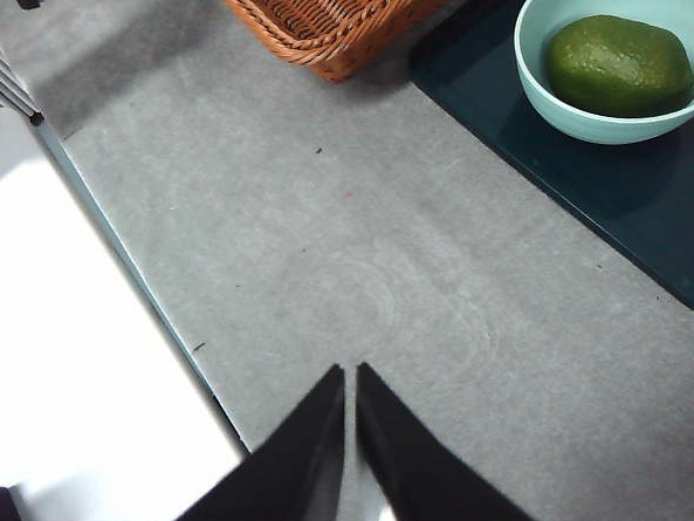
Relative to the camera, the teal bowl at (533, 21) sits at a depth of 321 mm.
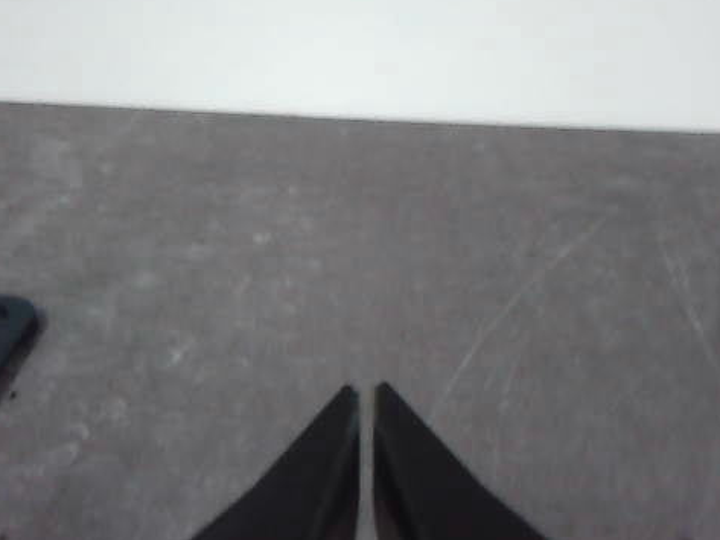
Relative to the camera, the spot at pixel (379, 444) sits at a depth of 103 mm.
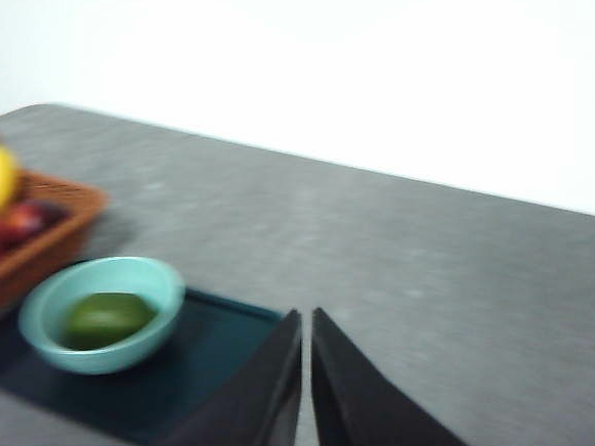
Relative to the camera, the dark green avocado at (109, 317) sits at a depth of 399 mm.
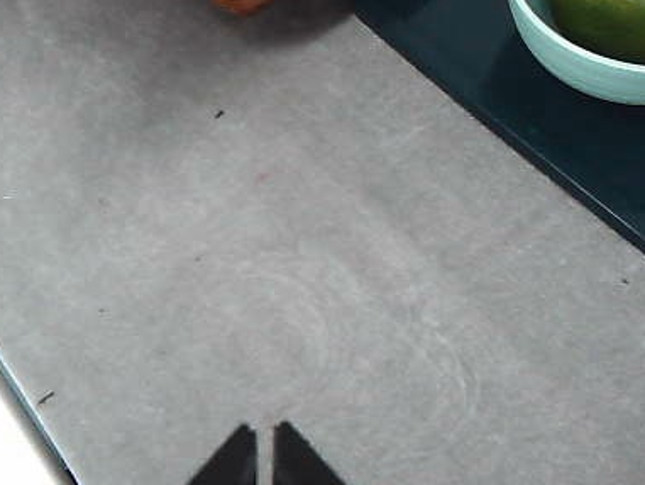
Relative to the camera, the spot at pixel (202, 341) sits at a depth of 332 mm.
